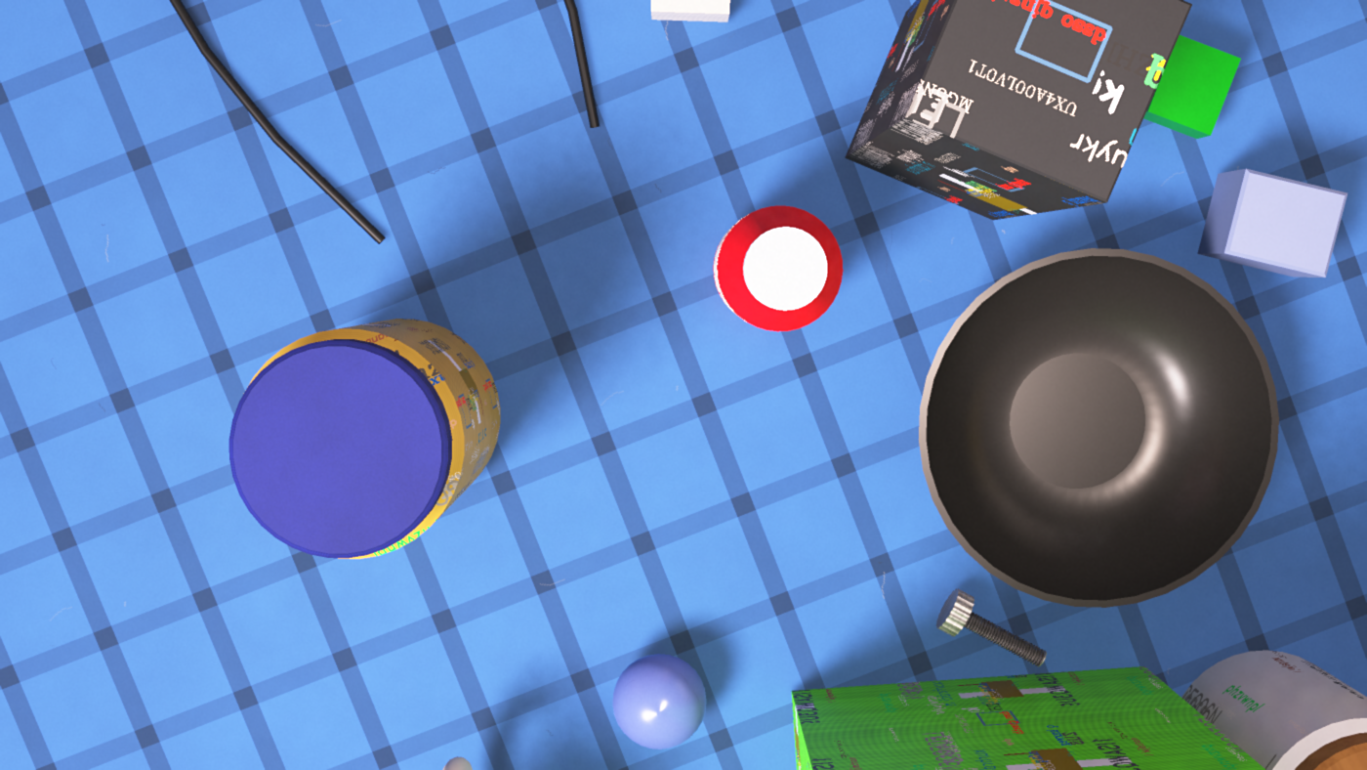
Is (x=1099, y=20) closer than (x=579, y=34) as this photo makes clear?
Yes

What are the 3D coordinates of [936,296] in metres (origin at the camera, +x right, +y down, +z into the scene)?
(0.109, -0.038, 0.739)

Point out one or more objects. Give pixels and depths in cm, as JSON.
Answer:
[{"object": "ball", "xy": [659, 702], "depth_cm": 71.0}]

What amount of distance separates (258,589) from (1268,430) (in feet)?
1.42

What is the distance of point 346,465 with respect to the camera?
592mm

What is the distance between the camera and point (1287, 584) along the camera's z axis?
2.452 feet

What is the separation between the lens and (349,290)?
738mm

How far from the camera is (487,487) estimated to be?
0.74 metres

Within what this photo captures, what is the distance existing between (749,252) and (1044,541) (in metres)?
0.20

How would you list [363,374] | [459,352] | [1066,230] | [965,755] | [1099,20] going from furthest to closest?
[1066,230], [459,352], [965,755], [363,374], [1099,20]

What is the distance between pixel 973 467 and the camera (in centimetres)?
73.3

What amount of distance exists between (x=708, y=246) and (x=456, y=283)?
0.358 feet

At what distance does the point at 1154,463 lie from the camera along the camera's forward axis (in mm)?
739

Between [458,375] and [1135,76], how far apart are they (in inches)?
10.53

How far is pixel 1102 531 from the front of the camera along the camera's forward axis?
73.6 centimetres

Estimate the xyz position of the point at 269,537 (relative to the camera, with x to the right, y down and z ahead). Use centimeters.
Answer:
(-17.9, 6.6, 74.5)

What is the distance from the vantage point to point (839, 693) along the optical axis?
739 mm

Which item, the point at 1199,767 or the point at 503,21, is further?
the point at 503,21
